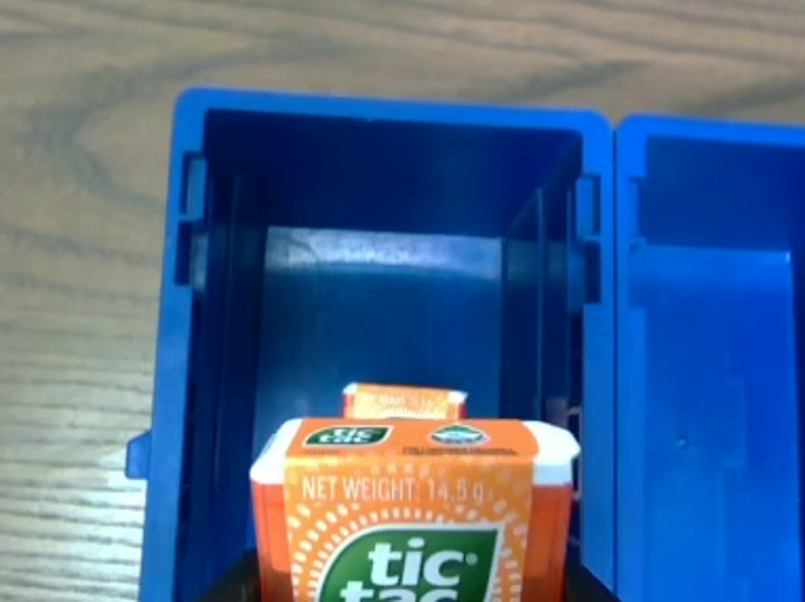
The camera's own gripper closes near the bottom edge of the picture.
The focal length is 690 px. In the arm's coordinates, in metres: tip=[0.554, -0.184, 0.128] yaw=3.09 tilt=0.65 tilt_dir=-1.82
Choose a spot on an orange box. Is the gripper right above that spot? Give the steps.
Orange box: pixel (416, 560)
Going straight down, the gripper lands at: (397, 595)
Error right in the image ≈ 0.001 m
Error up in the image ≈ 0.007 m
Image right, in the arm's axes = (cos(yaw), sin(yaw)) = (cos(3.09), sin(3.09)) = (-0.999, 0.052)
Image up, in the arm's axes = (-sin(yaw), cos(yaw)) = (-0.052, -0.999)
Move = error right * image right + error up * image up = 0.001 * (-0.999, 0.052) + 0.007 * (-0.052, -0.999) = (-0.001, -0.007) m
New position = tip + move = (0.554, -0.184) + (-0.001, -0.007) = (0.553, -0.191) m
Length of the move = sqrt((-0.001)^2 + (-0.007)^2) = 0.007 m
Lined up (within 0.02 m)? 0.007 < 0.02, so yes
